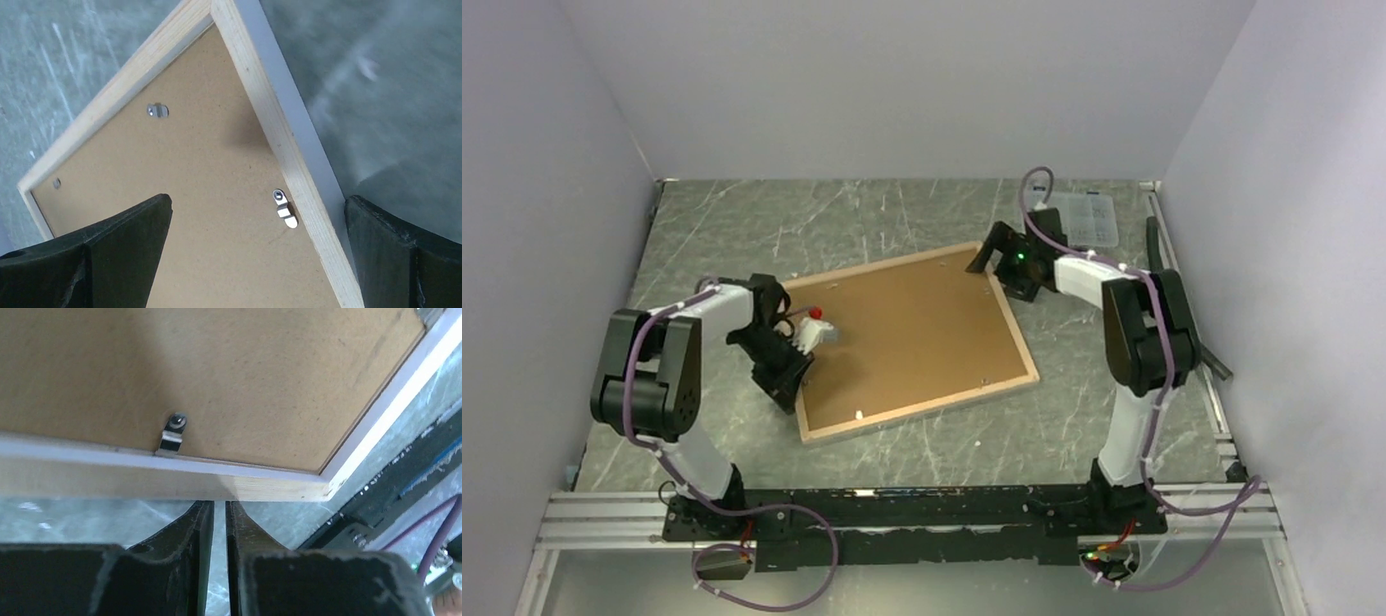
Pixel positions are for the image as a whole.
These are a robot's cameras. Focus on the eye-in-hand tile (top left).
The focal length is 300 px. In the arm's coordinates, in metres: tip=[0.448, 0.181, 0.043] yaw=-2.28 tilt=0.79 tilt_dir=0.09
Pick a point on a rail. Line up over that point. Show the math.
Rail: at (295, 172)
Spot straight below the gripper: (277, 189)
Gap right in the picture ≈ 0.013 m
Gap up in the picture ≈ 0.015 m
Picture right, in the arm's axes = (cos(yaw), sin(yaw)) = (cos(-2.28), sin(-2.28)) = (-0.651, -0.759)
Picture up, in the arm's axes = (-sin(yaw), cos(yaw)) = (0.759, -0.651)
Move = gap right * picture right + gap up * picture up = 0.013 * (-0.651, -0.759) + 0.015 * (0.759, -0.651) = (0.003, -0.020) m
Goal = tip + move = (0.448, 0.181) + (0.003, -0.020) = (0.451, 0.161) m
Distance to move = sqrt(0.003^2 + (-0.020)^2) = 0.02022 m
Lined up before moving (within 0.02 m)? 0.02022 >= 0.02, so no
